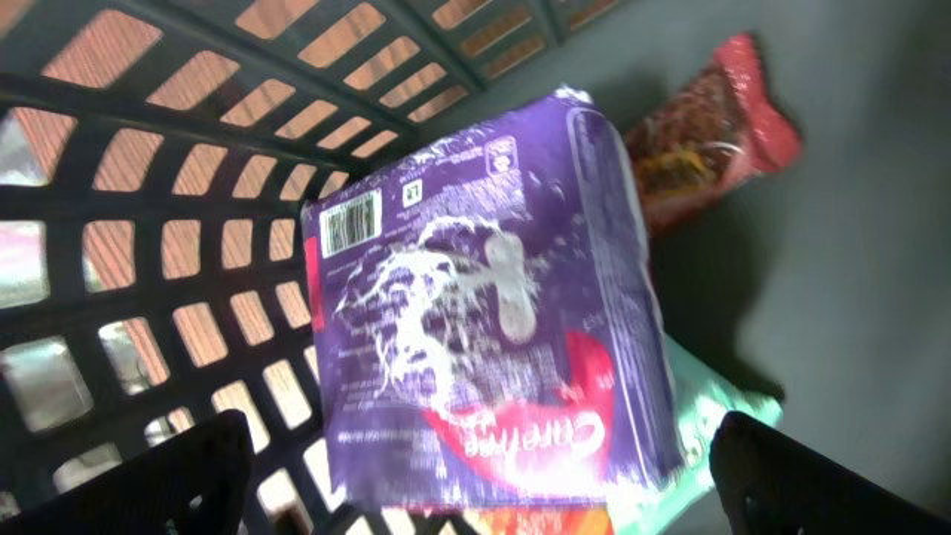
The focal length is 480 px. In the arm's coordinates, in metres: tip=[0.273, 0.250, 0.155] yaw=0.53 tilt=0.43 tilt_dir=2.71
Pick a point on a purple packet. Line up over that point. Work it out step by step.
Purple packet: at (497, 384)
Spot straight below the gripper: (516, 367)
Gap right in the picture ~ -0.006 m
Gap up in the picture ~ -0.006 m
Picture right, in the arm's axes = (cos(yaw), sin(yaw)) = (cos(0.53), sin(0.53)) = (0.863, 0.506)
Picture up, in the arm's axes = (-sin(yaw), cos(yaw)) = (-0.506, 0.863)
Move = gap right * picture right + gap up * picture up = -0.006 * (0.863, 0.506) + (-0.006) * (-0.506, 0.863) = (-0.002, -0.008) m
New position = tip + move = (0.273, 0.250) + (-0.002, -0.008) = (0.271, 0.242) m
Distance to move = sqrt((-0.002)**2 + (-0.008)**2) = 0.008 m
Already lined up (within 0.02 m)? 0.008 < 0.02, so yes
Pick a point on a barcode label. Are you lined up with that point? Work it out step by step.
Barcode label: at (351, 220)
Spot straight below the gripper: (516, 367)
Gap right in the picture ~ -0.069 m
Gap up in the picture ~ 0.041 m
Picture right, in the arm's axes = (cos(yaw), sin(yaw)) = (cos(0.53), sin(0.53)) = (0.863, 0.506)
Picture up, in the arm's axes = (-sin(yaw), cos(yaw)) = (-0.506, 0.863)
Move = gap right * picture right + gap up * picture up = -0.069 * (0.863, 0.506) + 0.041 * (-0.506, 0.863) = (-0.080, 0.000) m
New position = tip + move = (0.273, 0.250) + (-0.080, 0.000) = (0.193, 0.250) m
Distance to move = sqrt((-0.080)**2 + 0.000**2) = 0.080 m
Lined up (within 0.02 m)? 0.080 >= 0.02, so no
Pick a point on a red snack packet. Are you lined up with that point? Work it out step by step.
Red snack packet: at (718, 140)
Spot straight below the gripper: (516, 367)
Gap right in the picture ~ 0.064 m
Gap up in the picture ~ 0.074 m
Picture right, in the arm's axes = (cos(yaw), sin(yaw)) = (cos(0.53), sin(0.53)) = (0.863, 0.506)
Picture up, in the arm's axes = (-sin(yaw), cos(yaw)) = (-0.506, 0.863)
Move = gap right * picture right + gap up * picture up = 0.064 * (0.863, 0.506) + 0.074 * (-0.506, 0.863) = (0.018, 0.096) m
New position = tip + move = (0.273, 0.250) + (0.018, 0.096) = (0.291, 0.346) m
Distance to move = sqrt(0.018**2 + 0.096**2) = 0.098 m
Lined up (within 0.02 m)? 0.098 >= 0.02, so no
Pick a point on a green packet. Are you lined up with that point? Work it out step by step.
Green packet: at (708, 396)
Spot straight below the gripper: (516, 367)
Gap right in the picture ~ 0.064 m
Gap up in the picture ~ -0.024 m
Picture right, in the arm's axes = (cos(yaw), sin(yaw)) = (cos(0.53), sin(0.53)) = (0.863, 0.506)
Picture up, in the arm's axes = (-sin(yaw), cos(yaw)) = (-0.506, 0.863)
Move = gap right * picture right + gap up * picture up = 0.064 * (0.863, 0.506) + (-0.024) * (-0.506, 0.863) = (0.067, 0.012) m
New position = tip + move = (0.273, 0.250) + (0.067, 0.012) = (0.340, 0.262) m
Distance to move = sqrt(0.067**2 + 0.012**2) = 0.068 m
Lined up (within 0.02 m)? 0.068 >= 0.02, so no
